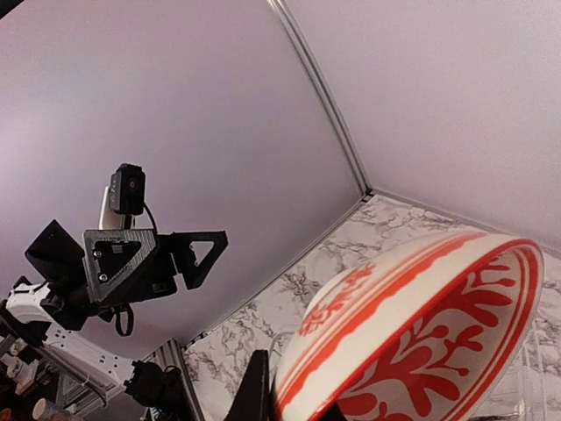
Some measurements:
Of the point at (430,15) and the point at (223,18), the shallower in depth is the point at (430,15).
As the crow flies, the point at (267,282) to the point at (223,18) is 67.6cm.
Along the camera's viewing axis, the point at (193,186) is 68.8cm out.
From the point at (430,15) to the point at (231,131) it is 49.7cm.
The direct distance between the point at (193,186) and the point at (305,290) works out to 35.9cm.
Seen from the camera, the point at (267,282) lies at a depth of 78.6cm.
